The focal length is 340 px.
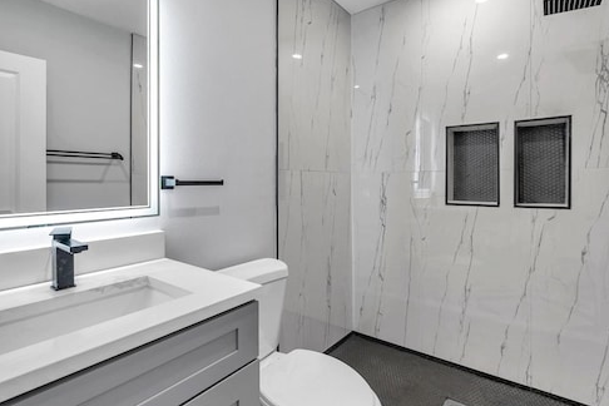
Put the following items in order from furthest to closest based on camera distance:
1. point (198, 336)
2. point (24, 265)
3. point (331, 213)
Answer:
point (331, 213) → point (24, 265) → point (198, 336)

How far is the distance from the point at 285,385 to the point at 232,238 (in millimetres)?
707

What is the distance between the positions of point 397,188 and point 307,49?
1.13m

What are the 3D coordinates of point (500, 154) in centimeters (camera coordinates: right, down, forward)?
(118, -29, 195)

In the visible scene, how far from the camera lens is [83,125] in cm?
122

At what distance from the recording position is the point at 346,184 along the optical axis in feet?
8.41

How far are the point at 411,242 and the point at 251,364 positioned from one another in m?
1.61

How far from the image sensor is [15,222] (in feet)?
3.54

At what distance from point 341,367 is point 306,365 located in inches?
6.0

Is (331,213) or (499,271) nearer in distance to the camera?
(499,271)

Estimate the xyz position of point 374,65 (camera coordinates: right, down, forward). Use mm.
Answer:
(527, -1031, 2428)

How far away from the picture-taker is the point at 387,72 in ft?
7.73

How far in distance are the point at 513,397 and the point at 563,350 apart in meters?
0.38

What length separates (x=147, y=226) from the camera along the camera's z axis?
4.55 feet

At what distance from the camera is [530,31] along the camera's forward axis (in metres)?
1.79

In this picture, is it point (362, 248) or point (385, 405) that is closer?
point (385, 405)

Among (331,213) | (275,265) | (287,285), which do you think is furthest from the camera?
(331,213)

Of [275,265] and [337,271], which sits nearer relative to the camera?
[275,265]

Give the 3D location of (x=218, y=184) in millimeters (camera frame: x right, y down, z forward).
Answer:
(-401, -91, 1608)

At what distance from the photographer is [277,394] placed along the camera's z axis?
132 cm

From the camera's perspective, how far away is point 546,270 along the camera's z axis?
1.85 m

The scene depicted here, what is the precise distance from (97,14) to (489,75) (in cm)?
201

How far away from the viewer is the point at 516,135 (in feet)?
6.22
